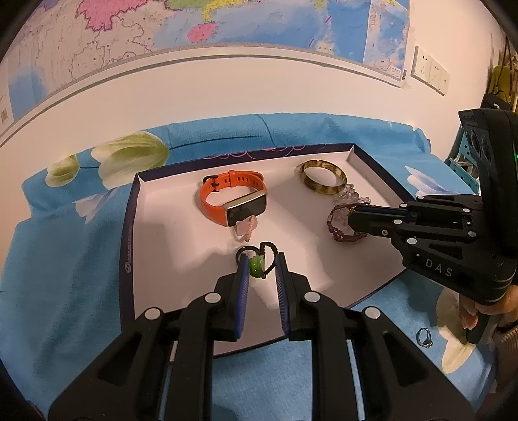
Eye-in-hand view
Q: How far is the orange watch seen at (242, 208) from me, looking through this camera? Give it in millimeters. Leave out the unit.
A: 171
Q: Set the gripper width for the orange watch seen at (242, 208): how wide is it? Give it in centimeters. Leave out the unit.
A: 6.2
